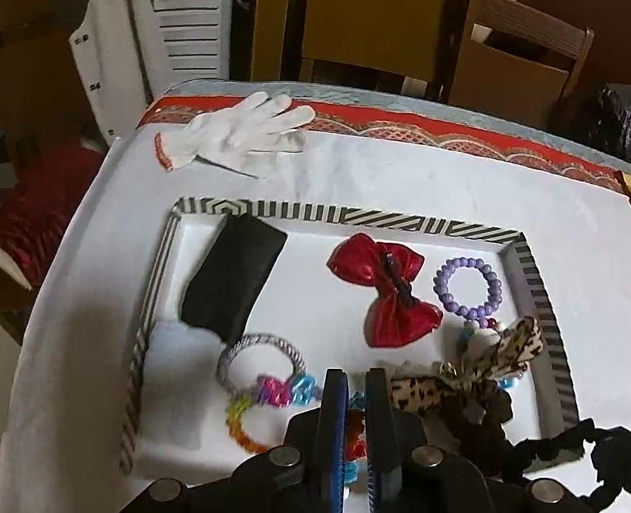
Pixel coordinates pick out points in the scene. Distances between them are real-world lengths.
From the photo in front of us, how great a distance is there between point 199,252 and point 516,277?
0.301 m

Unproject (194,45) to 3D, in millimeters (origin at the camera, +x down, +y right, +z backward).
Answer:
(-571, -339, -901)

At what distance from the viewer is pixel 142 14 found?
67.3 cm

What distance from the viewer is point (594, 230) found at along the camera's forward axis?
0.430 m

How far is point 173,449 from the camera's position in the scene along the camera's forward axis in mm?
230

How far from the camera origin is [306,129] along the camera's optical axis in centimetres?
46.2

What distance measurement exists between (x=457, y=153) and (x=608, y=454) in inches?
16.77

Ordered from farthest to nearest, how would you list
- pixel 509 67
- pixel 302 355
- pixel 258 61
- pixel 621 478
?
pixel 258 61, pixel 509 67, pixel 302 355, pixel 621 478

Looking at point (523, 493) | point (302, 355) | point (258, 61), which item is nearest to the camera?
point (523, 493)

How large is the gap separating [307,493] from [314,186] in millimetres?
355

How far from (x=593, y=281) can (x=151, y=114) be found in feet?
1.962

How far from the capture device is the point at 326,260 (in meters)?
0.340

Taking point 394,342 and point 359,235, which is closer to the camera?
point 394,342

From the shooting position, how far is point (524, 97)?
2.768 feet

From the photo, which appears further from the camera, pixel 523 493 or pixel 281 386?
pixel 281 386

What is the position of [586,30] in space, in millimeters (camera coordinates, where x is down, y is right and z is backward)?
(-611, 675, -694)

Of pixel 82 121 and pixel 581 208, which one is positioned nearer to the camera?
pixel 581 208

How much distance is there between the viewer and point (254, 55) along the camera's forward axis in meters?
0.940

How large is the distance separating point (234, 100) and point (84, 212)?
0.805 ft

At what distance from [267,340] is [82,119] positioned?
2.828 feet

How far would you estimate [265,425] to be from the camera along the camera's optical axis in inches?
9.83

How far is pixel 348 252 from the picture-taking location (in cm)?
33.4

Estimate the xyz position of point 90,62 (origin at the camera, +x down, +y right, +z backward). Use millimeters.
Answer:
(-445, -525, -695)
